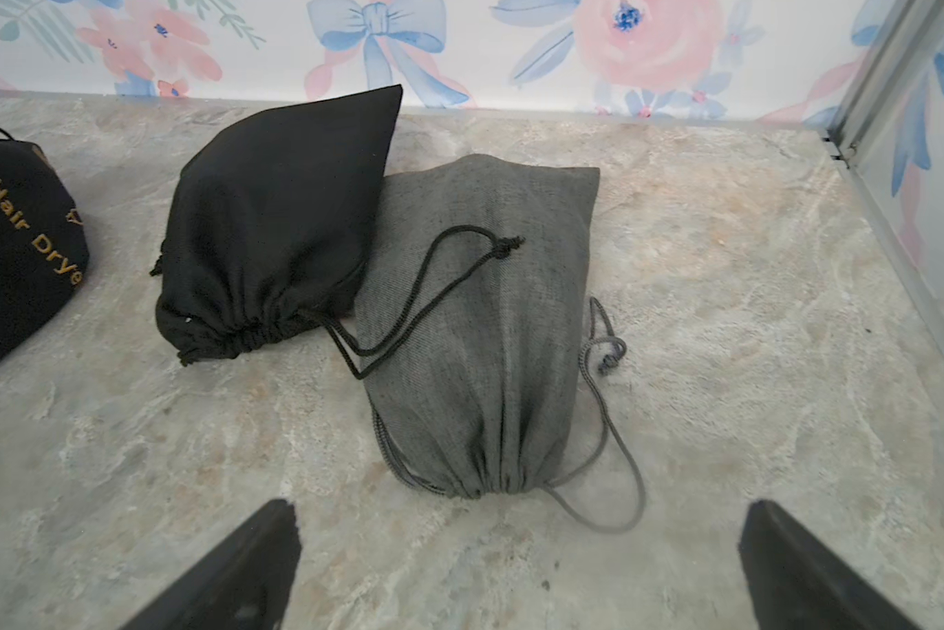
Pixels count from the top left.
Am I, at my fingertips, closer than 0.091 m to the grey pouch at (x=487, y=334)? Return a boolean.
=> false
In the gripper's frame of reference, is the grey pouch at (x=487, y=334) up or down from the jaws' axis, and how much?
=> 0.076 m down
